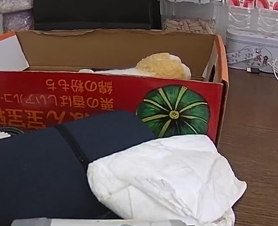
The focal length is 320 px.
The real-world distance between the red carton seen at <67, 103> and the spot at <232, 212> is approximately 0.161 m.
From the camera's viewpoint, the closer of the spot at <251, 196> and the spot at <90, 111> is the spot at <251, 196>.
The distance from the camera to the spot at <55, 141> is 0.200 m.
From the lens, the red carton seen at <67, 103> is about 0.270 m away.
The real-world distance between the spot at <162, 141> and the spot at <251, 196> is approximately 0.080 m.
A straight line from the spot at <81, 178> to the spot at <90, 111> would be 0.092 m long.
As the crow flies, the spot at <34, 79> to the spot at <55, 141> is 0.088 m.
Measured from the camera, the farther of the spot at <81, 178> and the spot at <162, 141> is the spot at <162, 141>.
